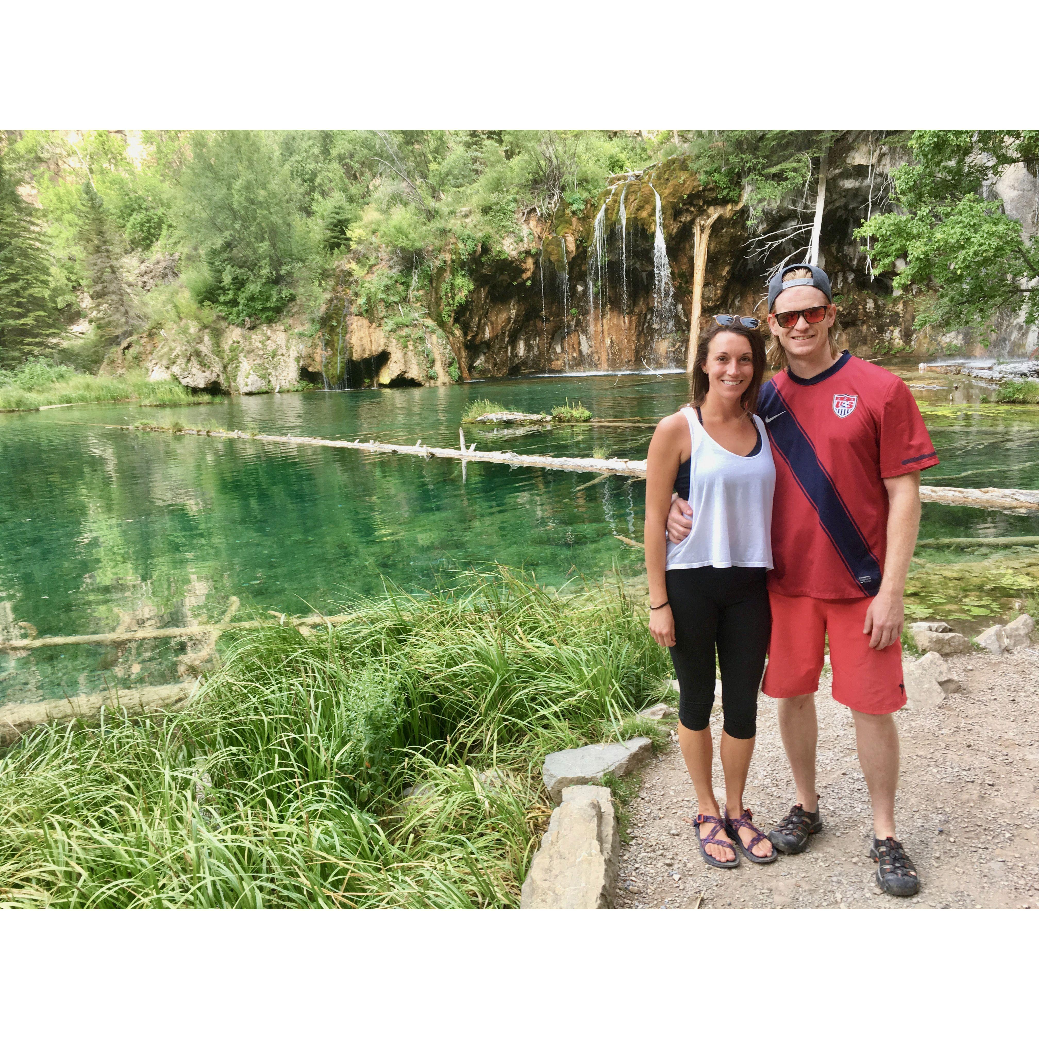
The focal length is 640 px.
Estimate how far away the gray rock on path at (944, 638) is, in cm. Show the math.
Opposite edges: (913, 640), (968, 640)
Real size: about 25.8 cm
Apparent size = 968 - 913 = 55 px
Depth = focal length * real size / apparent size = 640 * 25.8 / 55 = 300.2 cm
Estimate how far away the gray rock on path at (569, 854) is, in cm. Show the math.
Opposite edges: (572, 786), (572, 908)
Real size: about 32.9 cm
Apparent size = 908 - 786 = 122 px
Depth = focal length * real size / apparent size = 640 * 32.9 / 122 = 172.6 cm
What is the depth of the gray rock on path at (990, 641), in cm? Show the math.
Opposite edges: (977, 645), (1003, 627)
Real size: about 14.9 cm
Apparent size = sqrt((1003 - 977)^2 + (645 - 627)^2) = 32 px
Depth = focal length * real size / apparent size = 640 * 14.9 / 32 = 298.0 cm
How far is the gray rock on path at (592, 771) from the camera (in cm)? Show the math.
Opposite edges: (545, 785), (650, 739)
Real size: about 39.3 cm
Apparent size = sqrt((650 - 545)^2 + (785 - 739)^2) = 115 px
Depth = focal length * real size / apparent size = 640 * 39.3 / 115 = 218.7 cm
